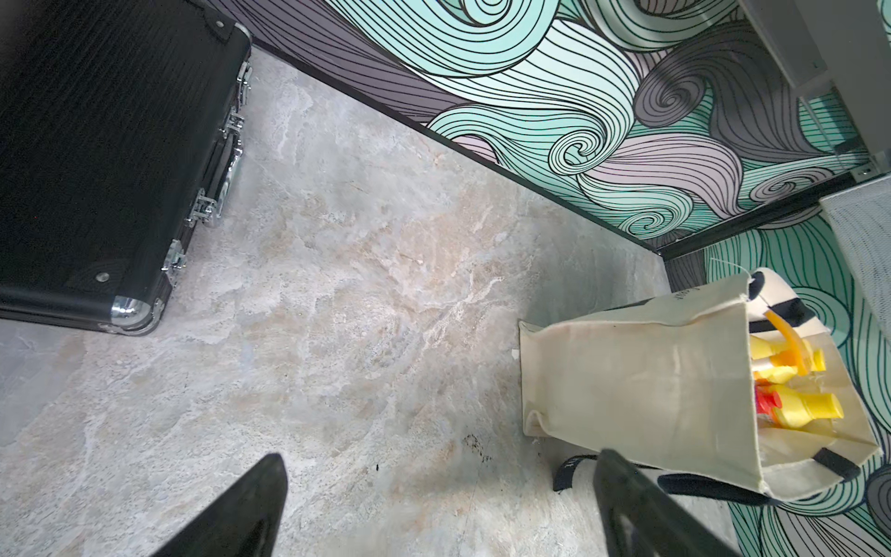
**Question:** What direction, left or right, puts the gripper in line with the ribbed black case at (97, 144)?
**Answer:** left

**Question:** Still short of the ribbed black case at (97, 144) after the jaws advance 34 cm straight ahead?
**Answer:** no

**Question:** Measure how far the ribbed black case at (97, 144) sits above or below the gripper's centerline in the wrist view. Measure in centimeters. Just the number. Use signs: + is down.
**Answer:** -7.1

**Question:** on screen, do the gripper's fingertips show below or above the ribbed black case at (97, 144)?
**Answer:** below

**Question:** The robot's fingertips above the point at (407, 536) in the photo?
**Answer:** yes

